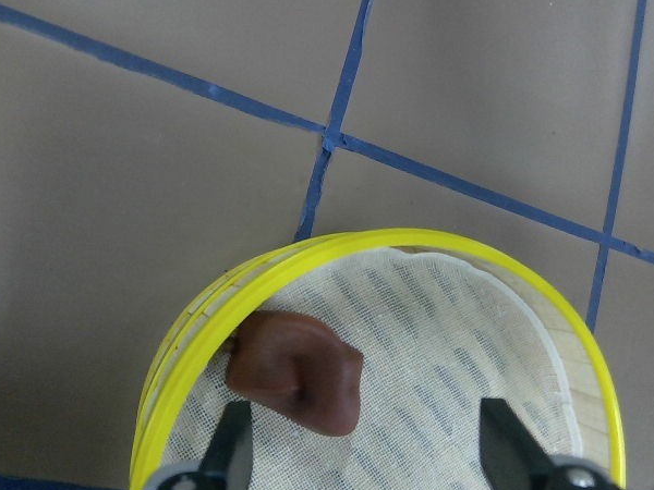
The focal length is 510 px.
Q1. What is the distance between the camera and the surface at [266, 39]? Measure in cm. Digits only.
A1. 31.7

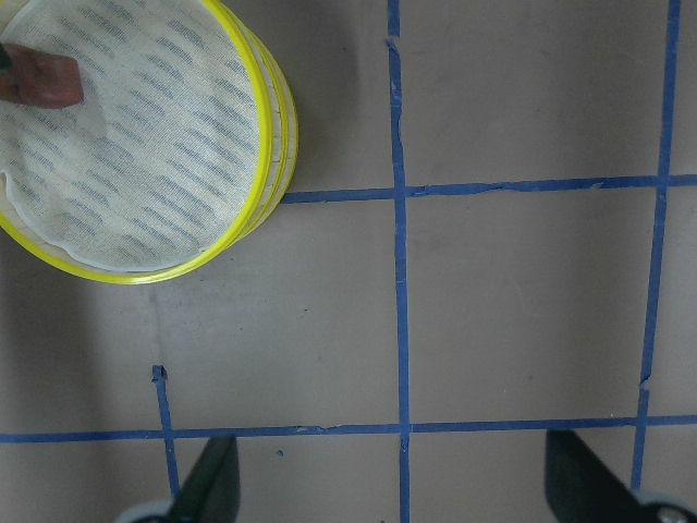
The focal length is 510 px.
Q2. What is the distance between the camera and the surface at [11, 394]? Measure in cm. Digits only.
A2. 52.1

